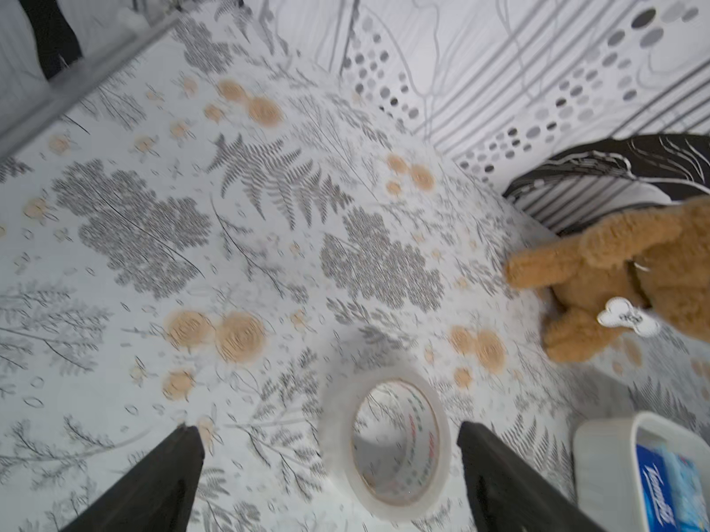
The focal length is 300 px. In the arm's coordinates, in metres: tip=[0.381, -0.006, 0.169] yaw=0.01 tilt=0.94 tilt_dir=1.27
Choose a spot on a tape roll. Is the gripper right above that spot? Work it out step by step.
Tape roll: pixel (385, 440)
Spot straight below the gripper: (244, 419)
Gap right in the image ≈ 0.126 m
Gap up in the image ≈ -0.018 m
Image right, in the arm's axes = (cos(yaw), sin(yaw)) = (cos(0.01), sin(0.01)) = (1.000, 0.010)
Image up, in the arm's axes = (-sin(yaw), cos(yaw)) = (-0.010, 1.000)
Move = gap right × image right + gap up × image up = 0.126 × (1.000, 0.010) + (-0.018) × (-0.010, 1.000) = (0.126, -0.017) m
New position = tip + move = (0.381, -0.006) + (0.126, -0.017) = (0.507, -0.023) m
Length of the move = √(0.126² + (-0.017)²) = 0.127 m
Lined up (within 0.02 m)? 0.127 ≥ 0.02, so no
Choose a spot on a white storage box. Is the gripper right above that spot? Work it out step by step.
White storage box: pixel (610, 499)
Spot straight below the gripper: (244, 419)
Gap right in the image ≈ 0.345 m
Gap up in the image ≈ -0.071 m
Image right, in the arm's axes = (cos(yaw), sin(yaw)) = (cos(0.01), sin(0.01)) = (1.000, 0.010)
Image up, in the arm's axes = (-sin(yaw), cos(yaw)) = (-0.010, 1.000)
Move = gap right × image right + gap up × image up = 0.345 × (1.000, 0.010) + (-0.071) × (-0.010, 1.000) = (0.346, -0.068) m
New position = tip + move = (0.381, -0.006) + (0.346, -0.068) = (0.727, -0.074) m
Length of the move = √(0.346² + (-0.068)²) = 0.353 m
Lined up (within 0.02 m)? 0.353 ≥ 0.02, so no
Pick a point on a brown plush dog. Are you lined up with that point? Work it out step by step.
Brown plush dog: pixel (660, 257)
Spot straight below the gripper: (244, 419)
Gap right in the image ≈ 0.345 m
Gap up in the image ≈ 0.125 m
Image right, in the arm's axes = (cos(yaw), sin(yaw)) = (cos(0.01), sin(0.01)) = (1.000, 0.010)
Image up, in the arm's axes = (-sin(yaw), cos(yaw)) = (-0.010, 1.000)
Move = gap right × image right + gap up × image up = 0.345 × (1.000, 0.010) + 0.125 × (-0.010, 1.000) = (0.344, 0.128) m
New position = tip + move = (0.381, -0.006) + (0.344, 0.128) = (0.725, 0.122) m
Length of the move = √(0.344² + 0.128²) = 0.367 m
Lined up (within 0.02 m)? 0.367 ≥ 0.02, so no
